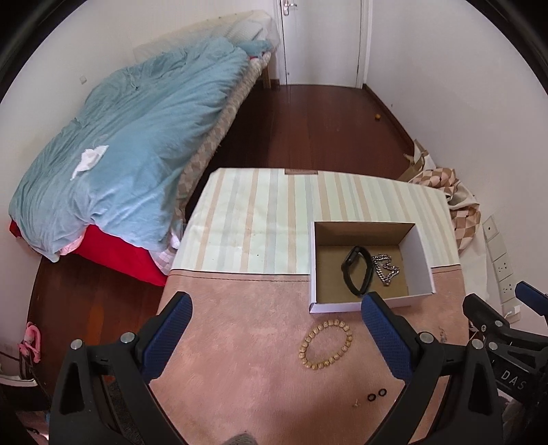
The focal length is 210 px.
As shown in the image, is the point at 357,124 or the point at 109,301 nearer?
the point at 109,301

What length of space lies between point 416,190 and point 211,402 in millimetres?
583

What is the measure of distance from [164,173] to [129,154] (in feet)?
0.301

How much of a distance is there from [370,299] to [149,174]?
1.348 ft

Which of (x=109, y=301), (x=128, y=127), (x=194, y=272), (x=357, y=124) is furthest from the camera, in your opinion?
(x=357, y=124)

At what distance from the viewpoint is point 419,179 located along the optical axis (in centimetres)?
70.3

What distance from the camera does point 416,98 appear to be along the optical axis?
36.74 inches

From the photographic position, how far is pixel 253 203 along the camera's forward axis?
1.358 feet

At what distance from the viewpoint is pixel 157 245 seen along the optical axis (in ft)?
1.285

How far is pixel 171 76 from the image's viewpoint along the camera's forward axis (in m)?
0.950

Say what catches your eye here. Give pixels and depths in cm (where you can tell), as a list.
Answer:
- striped cover (260, 218): 39.2 cm
- pink cloth (240, 335): 28.3 cm
- blue duvet (120, 154): 32.5 cm
- silver chain (386, 269)
- tan bead bracelet (325, 344)
- black watch band (356, 270)

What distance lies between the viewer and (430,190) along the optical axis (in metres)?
0.407

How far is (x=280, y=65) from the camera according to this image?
5.587 feet

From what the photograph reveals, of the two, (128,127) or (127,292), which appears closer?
(128,127)

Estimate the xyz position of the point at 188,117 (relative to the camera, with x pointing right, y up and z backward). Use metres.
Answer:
(-0.225, 0.297, -0.454)

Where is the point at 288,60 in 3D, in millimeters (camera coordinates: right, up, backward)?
(138, 1784, -1640)

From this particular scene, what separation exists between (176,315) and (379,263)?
0.325 meters

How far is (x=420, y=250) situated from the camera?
10.38 inches
